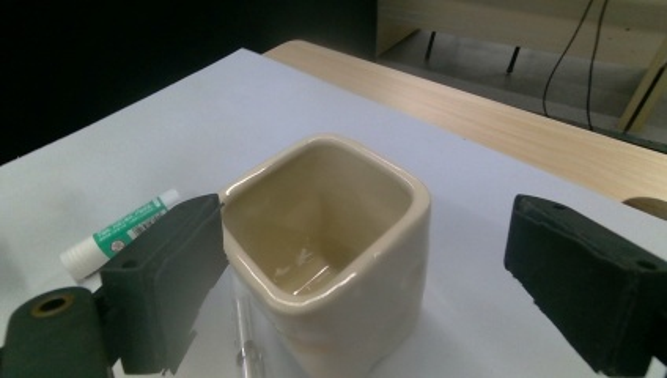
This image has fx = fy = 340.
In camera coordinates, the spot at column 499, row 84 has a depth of 153.5 centimeters.
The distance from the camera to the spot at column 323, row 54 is 54.1 centimeters.
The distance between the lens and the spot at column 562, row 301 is 7.7 centimeters.
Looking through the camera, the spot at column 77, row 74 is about 83.4 centimeters away.
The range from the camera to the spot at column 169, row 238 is 7.1 centimeters.
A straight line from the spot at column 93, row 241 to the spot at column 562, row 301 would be 30.3 centimeters long.
